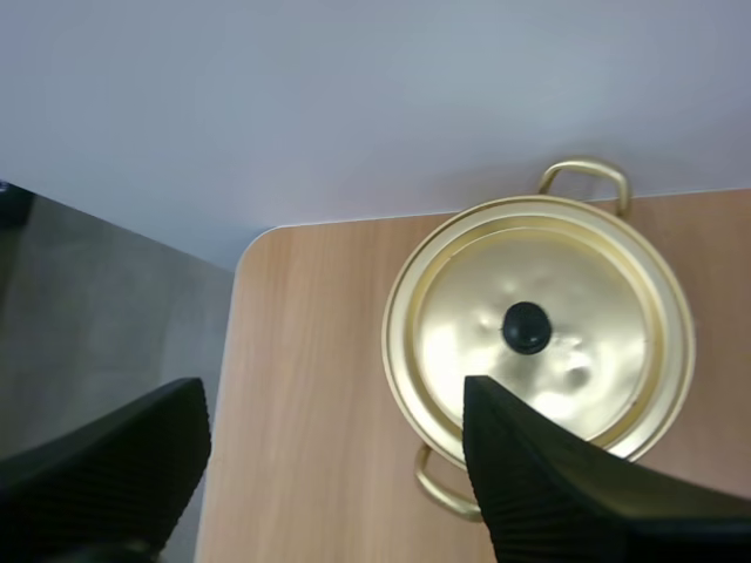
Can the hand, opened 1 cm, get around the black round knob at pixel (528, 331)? No
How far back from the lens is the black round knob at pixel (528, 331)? The black round knob at pixel (528, 331) sits about 24.7 cm away.
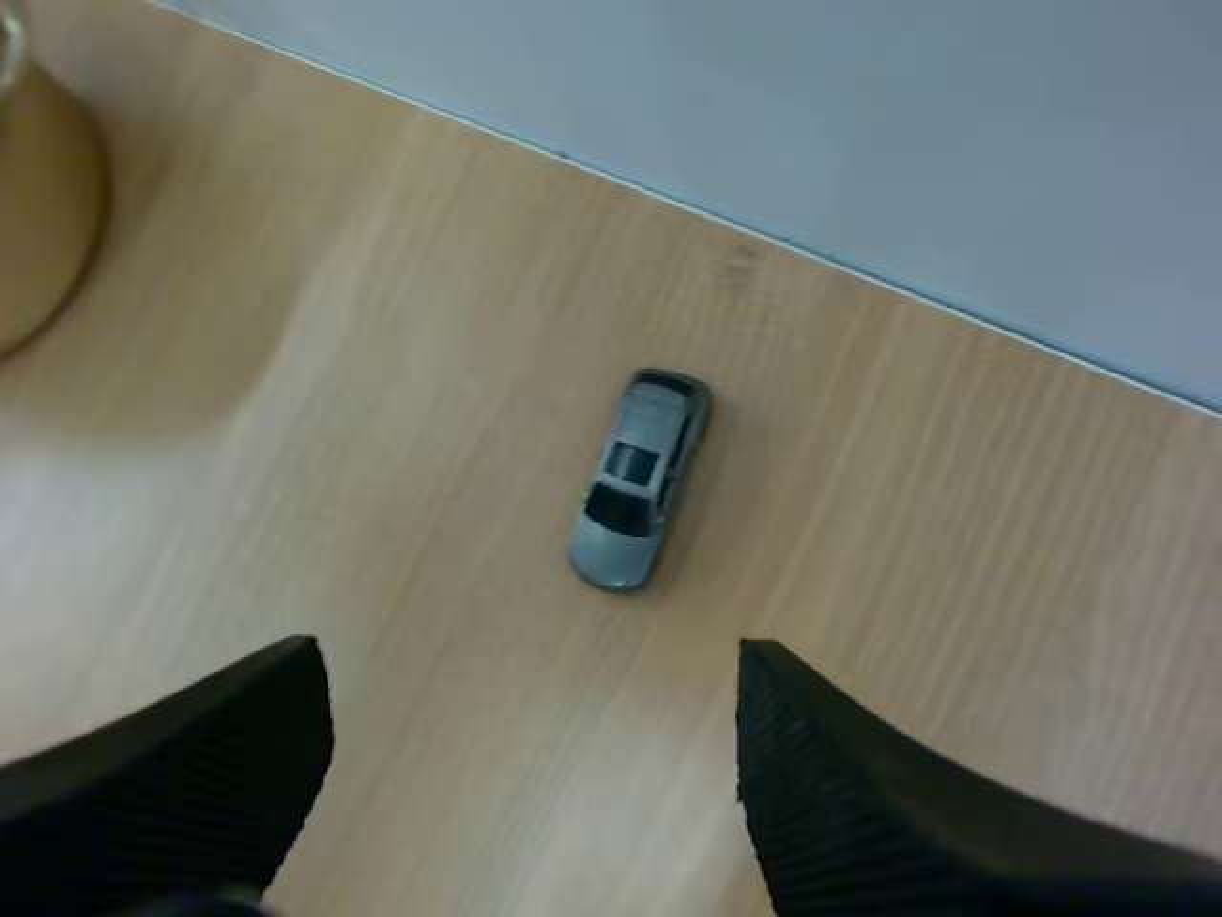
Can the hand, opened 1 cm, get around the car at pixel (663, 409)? No
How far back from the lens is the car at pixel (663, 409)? The car at pixel (663, 409) sits about 20.8 cm away.
